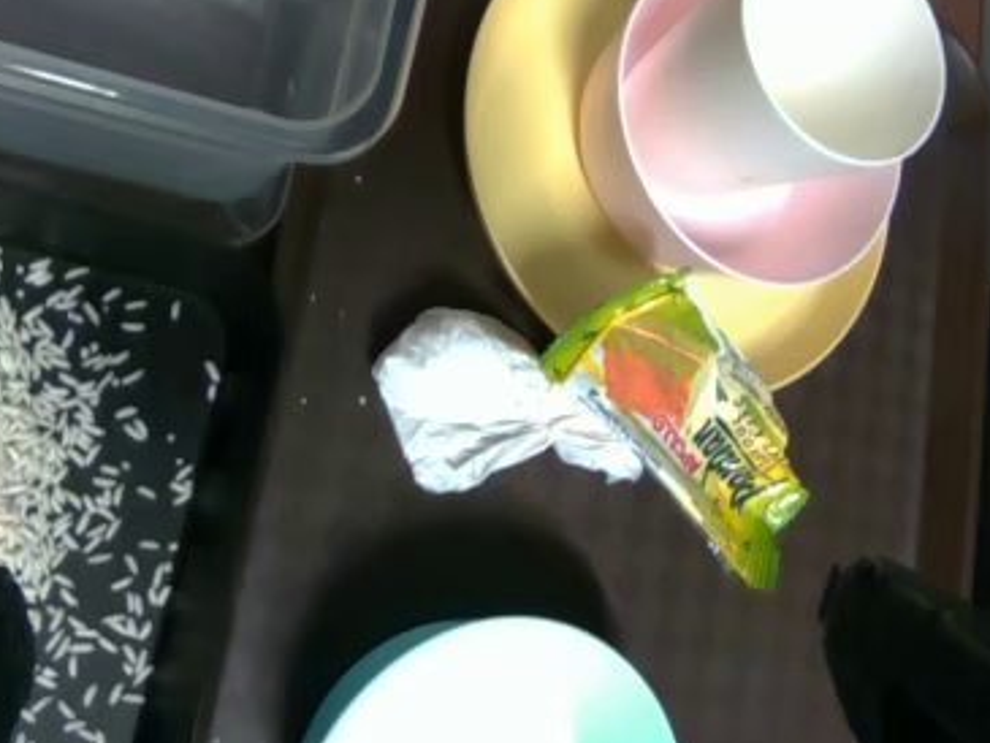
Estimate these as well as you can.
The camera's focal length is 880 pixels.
Input: If I slice the image with a vertical cut through the gripper, which piece, right or left, would contain the snack wrapper?
Output: right
Input: From the camera's view, to sweep the white cup away from the gripper, do you sweep to the right?
Output: yes
Input: When the gripper slides sideways to push the white cup, which side of the gripper leads, right or left, from the camera's view?
Output: right
